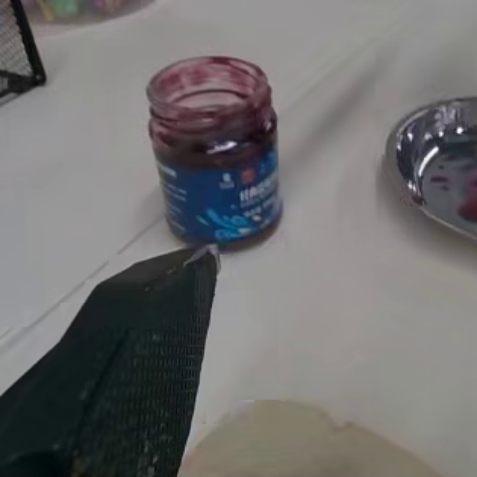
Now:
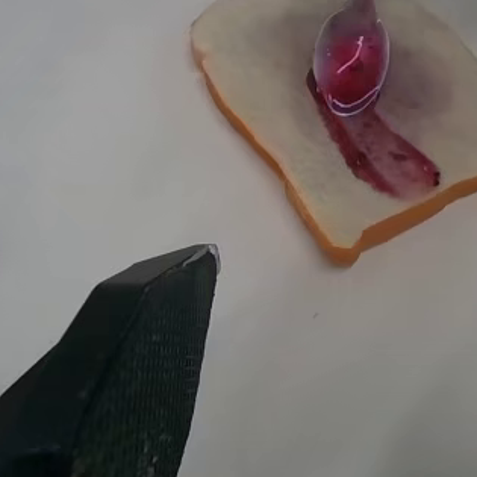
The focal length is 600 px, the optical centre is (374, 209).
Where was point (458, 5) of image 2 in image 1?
[401, 380]
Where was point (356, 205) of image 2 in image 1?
out of view
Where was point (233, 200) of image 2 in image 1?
out of view
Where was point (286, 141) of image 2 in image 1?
out of view
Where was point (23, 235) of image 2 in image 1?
out of view
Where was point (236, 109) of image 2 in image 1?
out of view
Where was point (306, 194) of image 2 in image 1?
out of view
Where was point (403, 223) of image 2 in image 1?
out of view
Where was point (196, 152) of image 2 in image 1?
out of view
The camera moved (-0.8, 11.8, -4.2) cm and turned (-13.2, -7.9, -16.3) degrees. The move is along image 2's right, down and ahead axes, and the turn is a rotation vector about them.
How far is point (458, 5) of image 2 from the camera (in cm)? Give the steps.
Same point in image 1: (401, 380)
Lens distortion: small
Corrected for the turn = (401, 380) rotated by (13.2, 7.9, 16.3) degrees = (453, 252)
Parallax in y = 252 − 5 = 247 px
Pixels from centre = 252 − 209 = 43 px
Depth = (focal length × move down − pixels from centre × move ahead) ÷ parallax = (600 × 11.8 − 43 × (-4.2)) ÷ 247 = (7080 − (-180.6)) ÷ 247 = 7260.6 ÷ 247 = 29.4 cm
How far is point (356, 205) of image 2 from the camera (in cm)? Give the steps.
Same point in image 1: out of view, so can't triangulate
Depth by eye ≈ 19.9 cm
